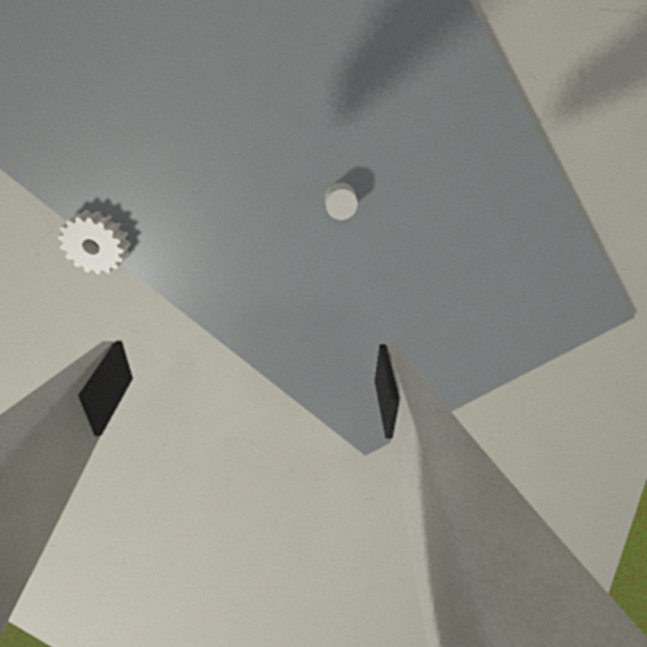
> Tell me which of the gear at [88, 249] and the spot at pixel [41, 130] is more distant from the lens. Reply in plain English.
The gear at [88, 249] is more distant.
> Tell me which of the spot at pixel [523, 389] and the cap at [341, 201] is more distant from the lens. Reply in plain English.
The spot at pixel [523, 389] is more distant.
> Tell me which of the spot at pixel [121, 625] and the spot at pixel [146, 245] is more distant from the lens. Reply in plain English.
The spot at pixel [121, 625] is more distant.
